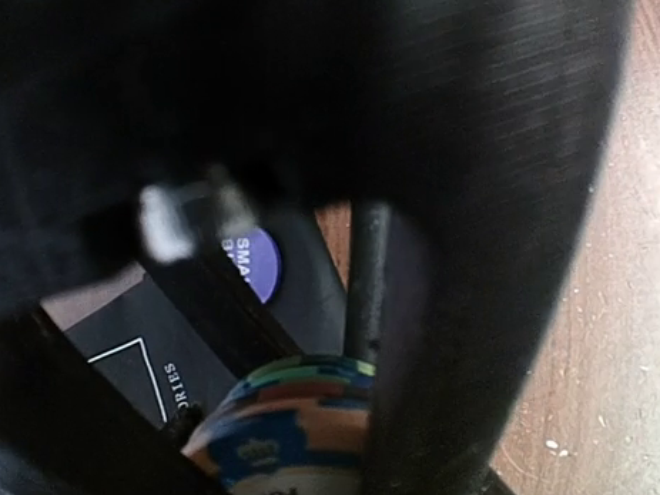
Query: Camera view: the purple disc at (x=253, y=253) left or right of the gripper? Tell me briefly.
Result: The purple disc at (x=253, y=253) lies to the gripper's left.
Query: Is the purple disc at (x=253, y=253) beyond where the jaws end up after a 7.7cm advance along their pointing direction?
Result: yes
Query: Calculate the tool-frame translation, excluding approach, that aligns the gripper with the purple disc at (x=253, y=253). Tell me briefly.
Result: The gripper should go 2.8cm left and 4.2cm down.
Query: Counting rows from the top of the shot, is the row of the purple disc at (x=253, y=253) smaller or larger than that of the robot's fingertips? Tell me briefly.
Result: The row number is smaller for the purple disc at (x=253, y=253).
